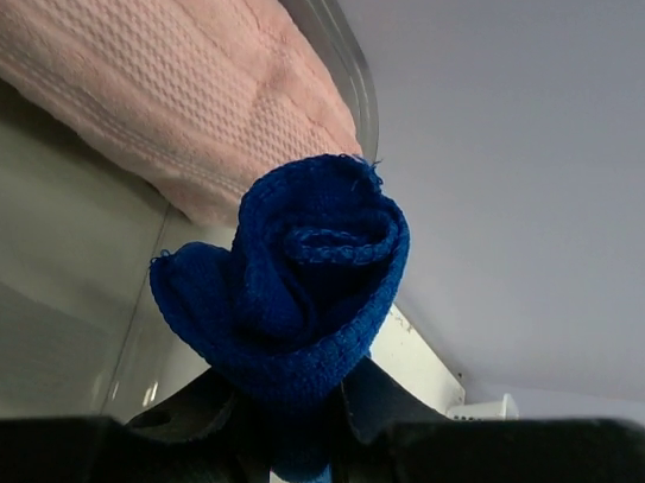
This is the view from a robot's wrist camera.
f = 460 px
Query: I'd like the distance from the camera to the blue roll at (292, 281). Give it in inches.
Result: 3.7
Query: Camera distance of the spot at (329, 339), in inches?
Result: 3.5
Query: Which one's nearer, the spot at (556, 357) or the spot at (494, 252)?
Result: spot at (494, 252)
Query: How far away does the spot at (178, 99) sit from the point where this was shot, in inches?
Result: 6.7
Query: the depth at the spot at (507, 71), in inches?
Result: 10.1
Query: depth from camera for the spot at (550, 253)
Give it in inches.
Result: 16.7
